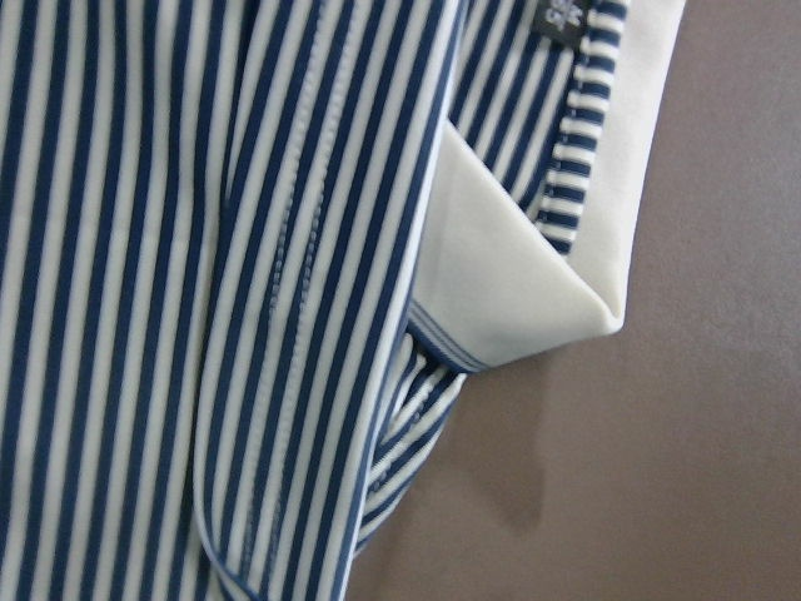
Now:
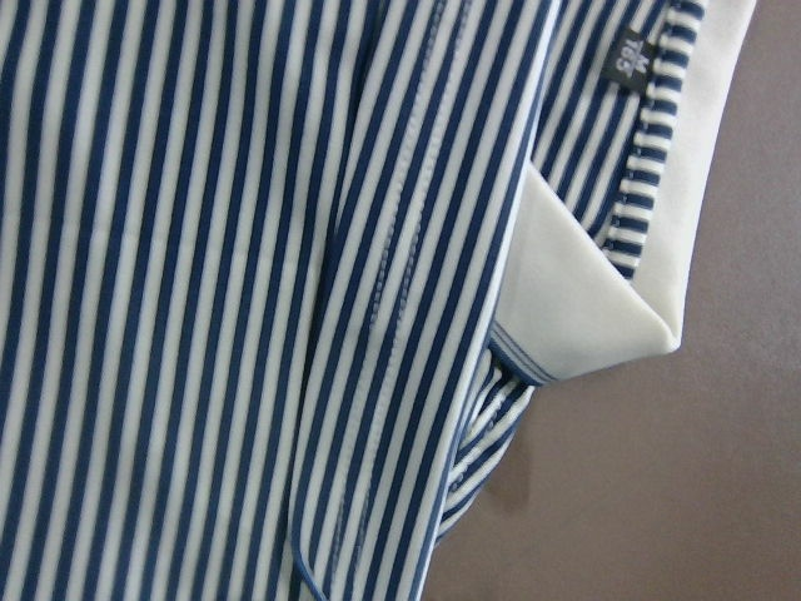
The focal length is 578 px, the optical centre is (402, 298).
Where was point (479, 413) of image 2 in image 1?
[403, 405]
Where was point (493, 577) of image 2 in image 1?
[427, 582]
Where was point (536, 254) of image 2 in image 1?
[459, 228]
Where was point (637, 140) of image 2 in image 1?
[571, 101]
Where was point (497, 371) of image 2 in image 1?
[420, 357]
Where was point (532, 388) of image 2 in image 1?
[463, 376]
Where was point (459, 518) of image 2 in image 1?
[385, 520]
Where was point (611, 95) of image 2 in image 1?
[542, 51]
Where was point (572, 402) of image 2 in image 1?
[509, 390]
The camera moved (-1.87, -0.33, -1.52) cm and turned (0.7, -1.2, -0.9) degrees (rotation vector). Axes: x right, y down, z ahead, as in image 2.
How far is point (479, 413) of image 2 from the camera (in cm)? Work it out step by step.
Same point in image 1: (403, 405)
Lens distortion: small
Without the rotation = (403, 405) rotated by (-0.7, 1.2, 0.9) degrees = (413, 412)
Disparity in x = 413 - 479 = -66 px
Pixels from centre = 413 - 402 = 11 px
Depth = (focal length · move right - pixels from centre · move ahead) / disparity = (578 · (-1.87) - 11 · (-1.52)) / (-66) = (-1080.86 - (-16.72)) / (-66) = -1064.14 / (-66) = 16.1 cm
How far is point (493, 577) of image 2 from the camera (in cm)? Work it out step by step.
Same point in image 1: (427, 582)
Lens distortion: small
Without the rotation = (427, 582) rotated by (-0.7, 1.2, 0.9) degrees = (435, 592)
Disparity in x = 435 - 493 = -58 px
Pixels from centre = 435 - 402 = 33 px
Depth = (focal length · move right - pixels from centre · move ahead) / disparity = (578 · (-1.87) - 33 · (-1.52)) / (-58) = (-1080.86 - (-50.16)) / (-58) = -1030.7 / (-58) = 17.8 cm
